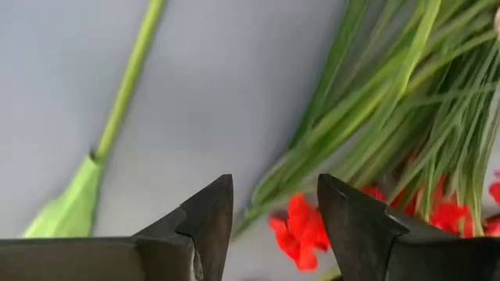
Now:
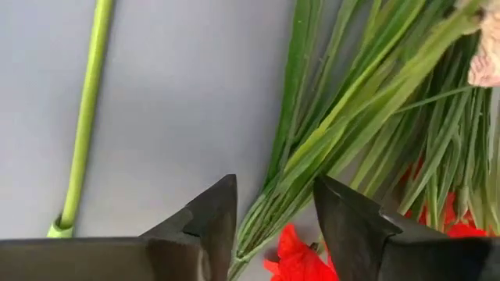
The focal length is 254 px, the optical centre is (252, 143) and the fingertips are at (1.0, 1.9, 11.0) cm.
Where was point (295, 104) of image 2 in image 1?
[329, 82]
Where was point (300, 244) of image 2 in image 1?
[307, 208]
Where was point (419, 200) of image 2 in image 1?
[416, 179]
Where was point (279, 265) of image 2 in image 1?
[285, 224]
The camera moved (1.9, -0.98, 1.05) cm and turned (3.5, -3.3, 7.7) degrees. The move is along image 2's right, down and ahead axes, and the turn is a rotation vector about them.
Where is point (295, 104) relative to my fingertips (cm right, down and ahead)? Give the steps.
Match in image 1: (329, 82)
Lens distortion: small
With the camera's turn undone = (329, 82) rotated by (-3.5, 3.3, -7.7) degrees = (336, 86)
Shift in x = 336 - 295 = 41 px
Pixels from centre = 336 - 252 = 84 px
Depth = (focal length * move right - pixels from centre * move ahead) / shift = (254 * 1.9 - 84 * 1.05) / 41 = (482.6 - 88.2) / 41 = 394.4 / 41 = 9.6 cm
Right of the camera = (x - centre x) * depth / focal length = (295 - 252) * 9.6 / 254 = 1.6 cm
Down from the camera = (y - centre y) * depth / focal length = (104 - 143) * 9.6 / 254 = -1.5 cm
From the fingertips = (right, down, depth) - fingertips = (1.6, -1.5, 9.6) - (1.0, 1.9, 11.0) = (0.6, -3.4, -1.4) cm
Between the fingers? no
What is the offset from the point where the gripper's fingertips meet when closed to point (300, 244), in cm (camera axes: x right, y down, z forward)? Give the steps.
Match in image 1: (307, 208)
Lens distortion: small
With the camera's turn undone = (307, 208) rotated by (-3.5, 3.3, -7.7) degrees = (333, 217)
Shift in x = 333 - 300 = 33 px
Pixels from centre = 333 - 252 = 81 px
Depth = (focal length * move right - pixels from centre * move ahead) / shift = (254 * 1.9 - 81 * 1.05) / 33 = (482.6 - 85.05) / 33 = 397.55 / 33 = 12.0 cm
Right of the camera = (x - centre x) * depth / focal length = (300 - 252) * 12.0 / 254 = 2.3 cm
Down from the camera = (y - centre y) * depth / focal length = (244 - 143) * 12.0 / 254 = 4.8 cm
From the fingertips = (right, down, depth) - fingertips = (2.3, 4.8, 12.0) - (1.0, 1.9, 11.0) = (1.3, 2.9, 1.0) cm
Between the fingers? no
